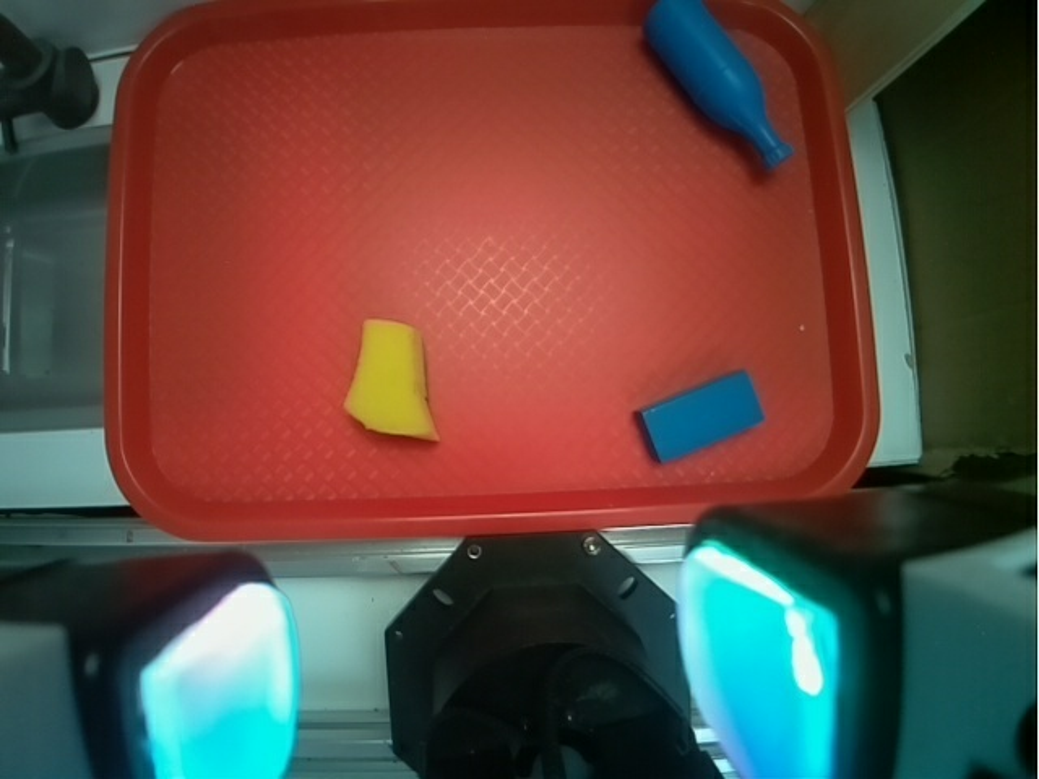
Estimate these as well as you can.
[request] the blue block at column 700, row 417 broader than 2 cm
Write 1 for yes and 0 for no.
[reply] 1
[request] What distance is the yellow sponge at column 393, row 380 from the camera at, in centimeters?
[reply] 29.6 cm.
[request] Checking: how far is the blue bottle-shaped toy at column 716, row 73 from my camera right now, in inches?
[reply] 11.5 in.
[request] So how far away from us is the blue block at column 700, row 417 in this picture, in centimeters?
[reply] 29.7 cm.
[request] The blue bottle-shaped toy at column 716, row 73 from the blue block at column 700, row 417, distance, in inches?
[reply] 7.7 in.
